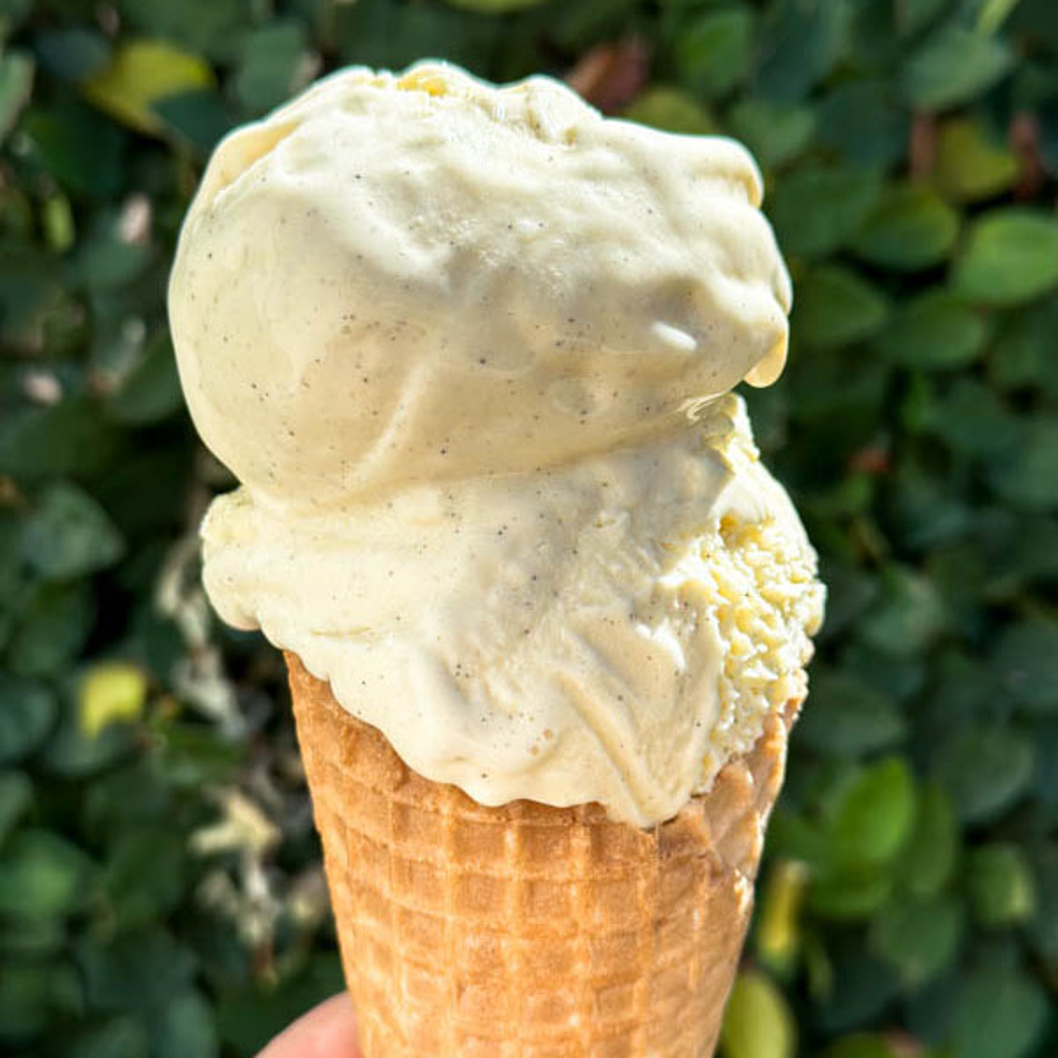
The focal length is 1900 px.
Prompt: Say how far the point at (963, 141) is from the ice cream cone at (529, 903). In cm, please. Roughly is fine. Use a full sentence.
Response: Between the point at (963, 141) and the ice cream cone at (529, 903), the distance is 18cm.

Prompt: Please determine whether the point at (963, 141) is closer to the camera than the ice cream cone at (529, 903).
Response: no

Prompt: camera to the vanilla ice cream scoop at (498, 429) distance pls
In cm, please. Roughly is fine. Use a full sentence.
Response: In camera coordinates, the vanilla ice cream scoop at (498, 429) has a depth of 22cm.

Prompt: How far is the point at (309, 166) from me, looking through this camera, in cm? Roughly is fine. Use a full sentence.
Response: The camera sees the point at (309, 166) at a depth of 22cm.

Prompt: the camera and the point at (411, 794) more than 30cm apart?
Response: no

